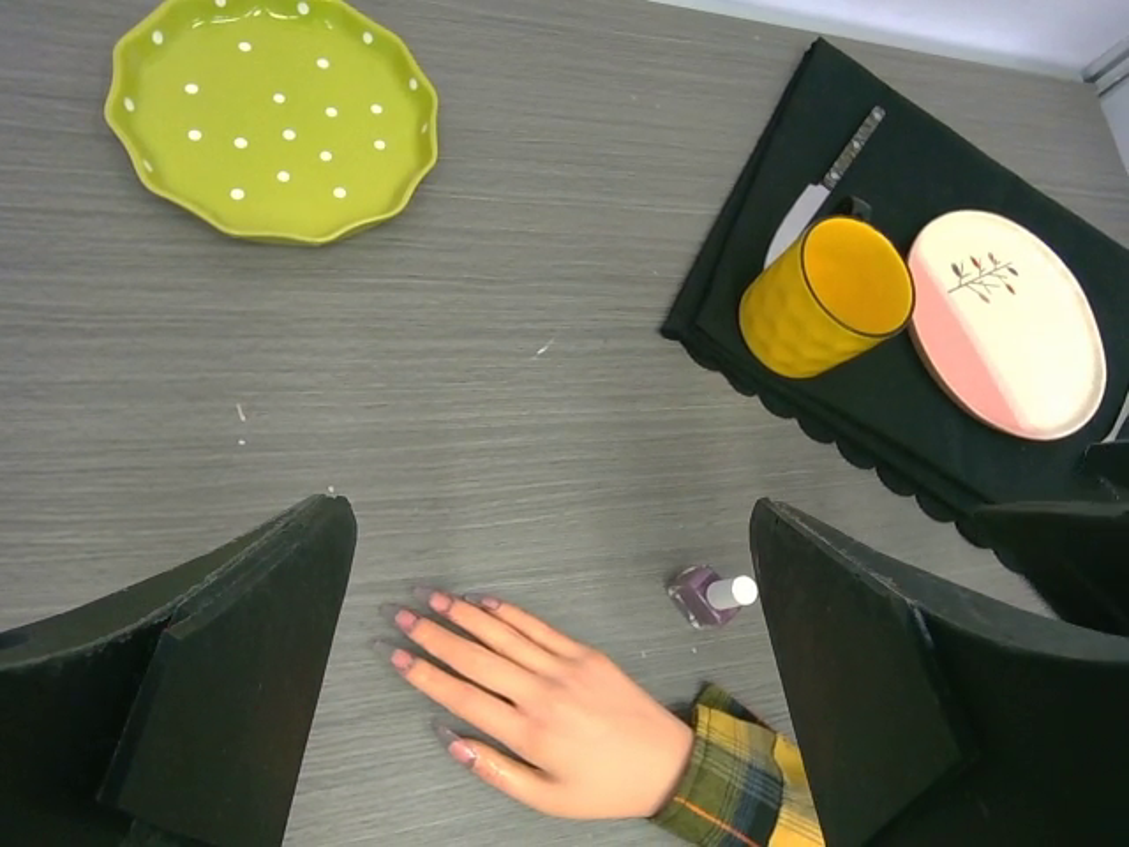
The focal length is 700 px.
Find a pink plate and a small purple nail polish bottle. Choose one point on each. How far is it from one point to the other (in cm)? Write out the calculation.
Pink plate: at (1006, 327), depth ≈ 58.1 cm
Small purple nail polish bottle: at (708, 599), depth ≈ 40.1 cm
Difference across the image ≈ 34.4 cm
Depth difference = 58.1 - 40.1 = 18.0 cm
Straight-line distance = √(difference across the image² + depth difference²) = √(34.4² + 18.0²) = 38.8 cm
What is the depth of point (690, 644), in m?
0.430
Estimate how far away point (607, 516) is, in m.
0.438
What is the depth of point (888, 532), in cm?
49.8
